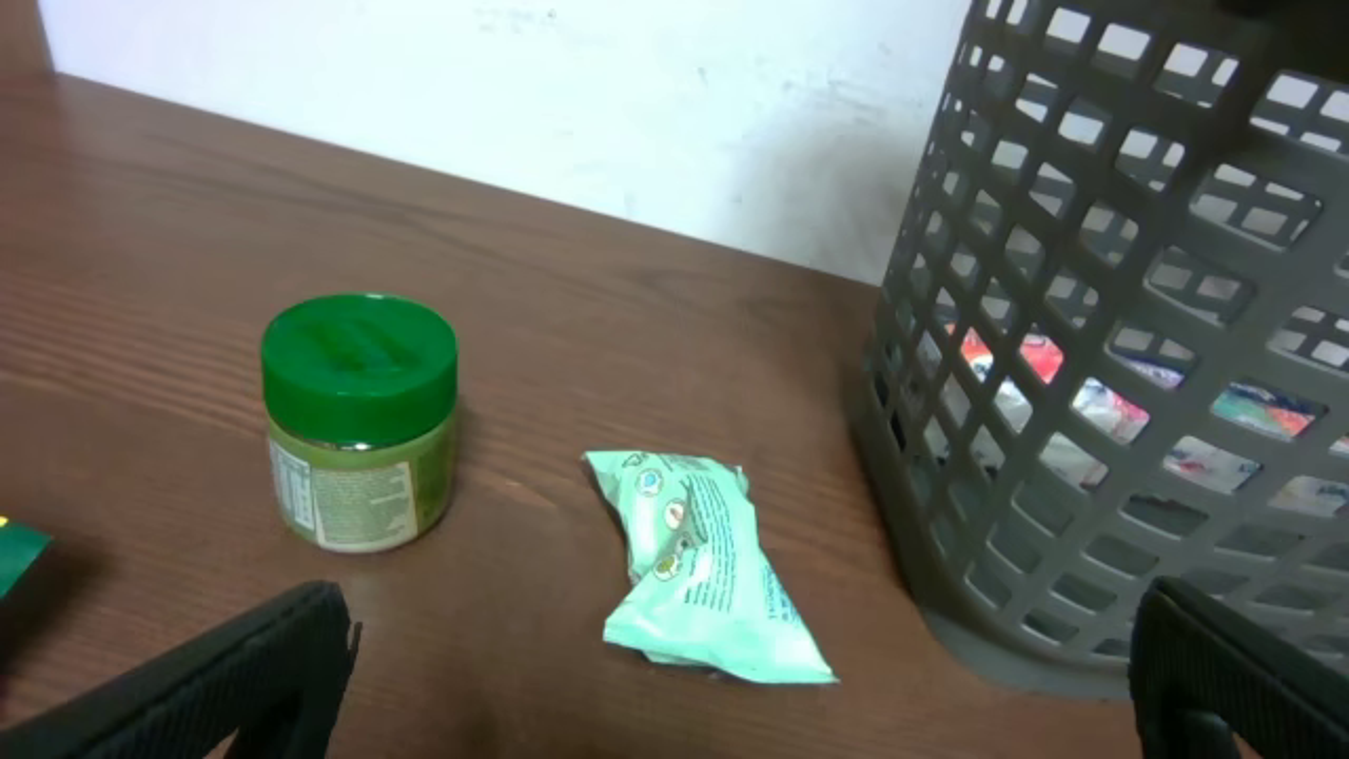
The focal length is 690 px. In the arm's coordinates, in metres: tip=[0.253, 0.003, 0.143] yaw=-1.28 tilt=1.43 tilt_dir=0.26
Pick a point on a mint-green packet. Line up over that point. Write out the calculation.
Mint-green packet: pixel (22, 540)
Spot straight below the gripper: below the picture
Error right in the picture ≈ -0.169 m
Error up in the picture ≈ 0.076 m
Picture right, in the arm's axes = (cos(yaw), sin(yaw)) = (cos(-1.28), sin(-1.28)) = (0.287, -0.958)
Picture up, in the arm's axes = (-sin(yaw), cos(yaw)) = (0.958, 0.287)
Move = error right × picture right + error up × picture up = -0.169 × (0.287, -0.958) + 0.076 × (0.958, 0.287) = (0.024, 0.184) m
Target = tip + move = (0.253, 0.003) + (0.024, 0.184) = (0.277, 0.187) m
Length of the move = √(0.024² + 0.184²) = 0.186 m
Lined up to begin with (within 0.02 m)? 0.186 ≥ 0.02, so no
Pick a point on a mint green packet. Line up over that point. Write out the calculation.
Mint green packet: pixel (705, 612)
Spot straight below the gripper: below the picture
Error right in the picture ≈ 0.037 m
Error up in the picture ≈ 0.093 m
Picture right, in the arm's axes = (cos(yaw), sin(yaw)) = (cos(-1.28), sin(-1.28)) = (0.287, -0.958)
Picture up, in the arm's axes = (-sin(yaw), cos(yaw)) = (0.958, 0.287)
Move = error right × picture right + error up × picture up = 0.037 × (0.287, -0.958) + 0.093 × (0.958, 0.287) = (0.100, -0.009) m
Target = tip + move = (0.253, 0.003) + (0.100, -0.009) = (0.353, -0.006) m
Length of the move = √(0.100² + (-0.009)²) = 0.100 m
Lined up to begin with (within 0.02 m)? 0.100 ≥ 0.02, so no
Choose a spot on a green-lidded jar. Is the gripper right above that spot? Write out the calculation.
Green-lidded jar: pixel (363, 346)
Spot straight below the gripper: below the picture
Error right in the picture ≈ -0.100 m
Error up in the picture ≈ 0.148 m
Picture right, in the arm's axes = (cos(yaw), sin(yaw)) = (cos(-1.28), sin(-1.28)) = (0.287, -0.958)
Picture up, in the arm's axes = (-sin(yaw), cos(yaw)) = (0.958, 0.287)
Move = error right × picture right + error up × picture up = -0.100 × (0.287, -0.958) + 0.148 × (0.958, 0.287) = (0.113, 0.138) m
Target = tip + move = (0.253, 0.003) + (0.113, 0.138) = (0.366, 0.141) m
Length of the move = √(0.113² + 0.138²) = 0.178 m
Lined up (within 0.02 m)? 0.178 ≥ 0.02, so no
